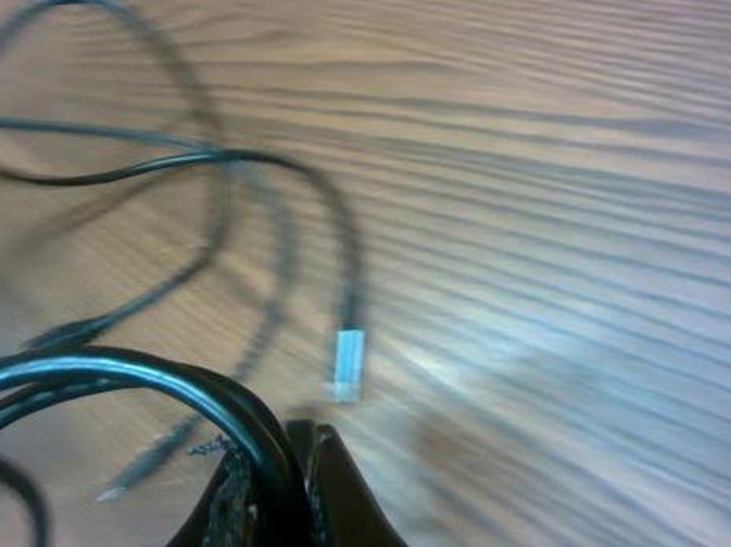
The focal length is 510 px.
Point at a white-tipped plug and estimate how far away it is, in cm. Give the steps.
Position in the image: (348, 367)
Endpoints: (348, 330), (348, 401)
Size in pixels = 401 − 330 = 71 px
Physical size ≈ 2.8 cm
Distance from the camera = focal length × physical size ÷ size in pixels = 510 × 2.8 ÷ 71 = 20.1 cm
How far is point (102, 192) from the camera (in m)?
0.283
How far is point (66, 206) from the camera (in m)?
0.291
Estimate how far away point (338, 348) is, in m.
0.207
